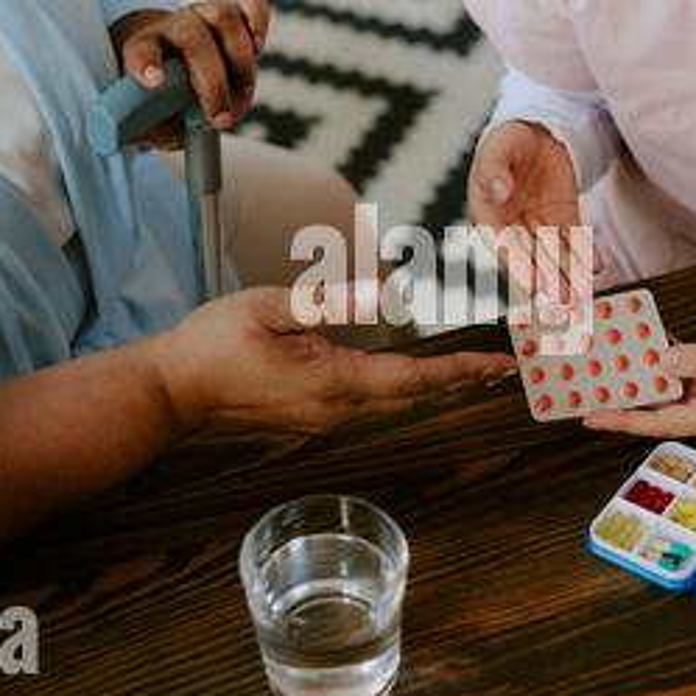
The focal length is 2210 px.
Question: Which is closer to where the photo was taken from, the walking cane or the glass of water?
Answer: The glass of water.

